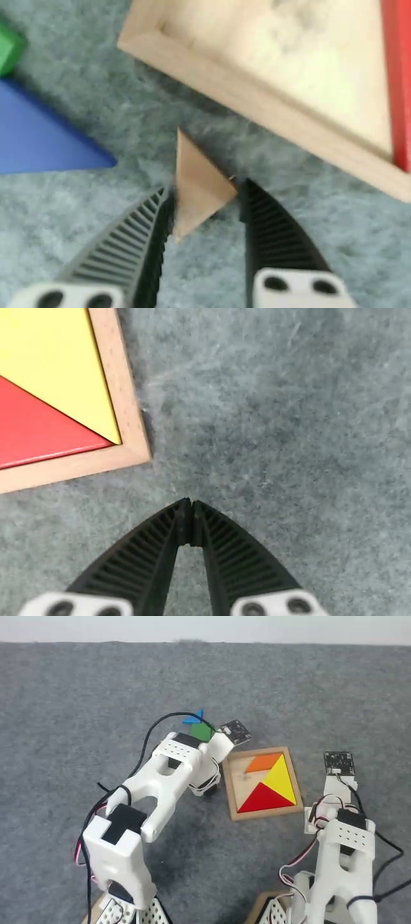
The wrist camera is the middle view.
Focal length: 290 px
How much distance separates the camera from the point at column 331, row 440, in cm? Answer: 14.0 centimetres
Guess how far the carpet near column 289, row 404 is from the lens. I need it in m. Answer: 0.136 metres
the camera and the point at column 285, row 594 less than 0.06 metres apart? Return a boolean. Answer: False
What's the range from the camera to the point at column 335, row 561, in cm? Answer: 14.8 centimetres
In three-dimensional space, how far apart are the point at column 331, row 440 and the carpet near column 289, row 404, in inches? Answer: 1.1 inches
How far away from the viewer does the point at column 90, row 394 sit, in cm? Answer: 12.0 centimetres
